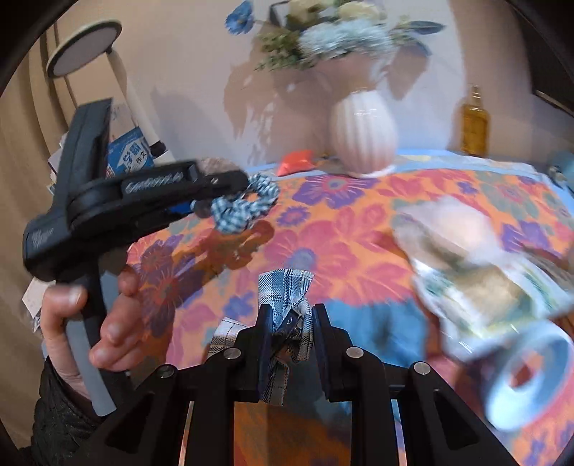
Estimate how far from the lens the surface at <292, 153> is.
35.3 cm
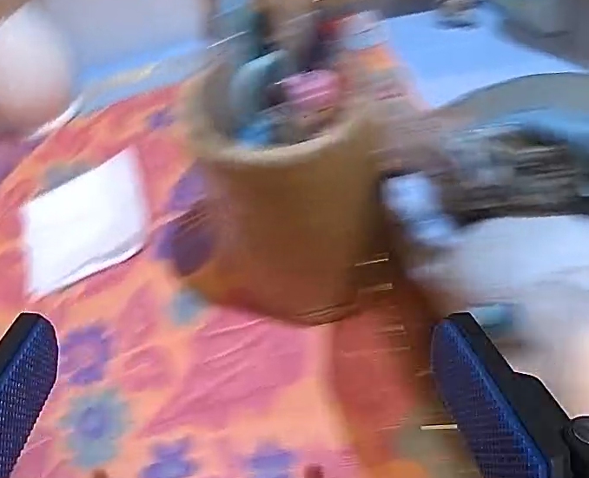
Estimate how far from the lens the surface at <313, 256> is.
24.7 cm
